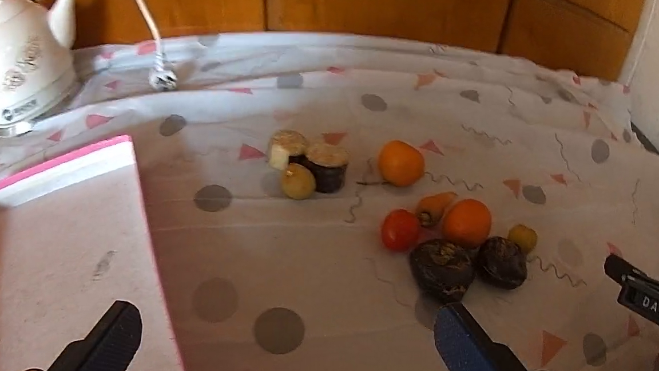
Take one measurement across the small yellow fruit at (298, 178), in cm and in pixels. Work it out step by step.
Actual size ≈ 2.7 cm
Edges: (298, 164), (298, 199)
Size in the image = 199 - 164 = 35 px
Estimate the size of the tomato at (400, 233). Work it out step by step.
Actual size ≈ 3.0 cm
Edges: (400, 209), (400, 251)
Size in the image = 251 - 209 = 42 px
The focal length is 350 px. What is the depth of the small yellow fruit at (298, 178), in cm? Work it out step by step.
Distance from the camera = focal length · actual size / size in the image = 350 · 2.7 / 35 = 27.0 cm
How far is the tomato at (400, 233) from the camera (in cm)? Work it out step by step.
Distance from the camera = focal length · actual size / size in the image = 350 · 3.0 / 42 = 25.0 cm
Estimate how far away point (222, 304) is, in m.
0.21
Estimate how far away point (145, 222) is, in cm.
21.2
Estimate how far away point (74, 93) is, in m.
0.40
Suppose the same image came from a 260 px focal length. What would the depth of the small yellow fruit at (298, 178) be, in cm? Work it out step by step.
Distance from the camera = focal length · actual size / size in the image = 260 · 2.7 / 35 = 20.1 cm
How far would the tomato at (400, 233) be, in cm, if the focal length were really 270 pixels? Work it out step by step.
Distance from the camera = focal length · actual size / size in the image = 270 · 3.0 / 42 = 19.3 cm
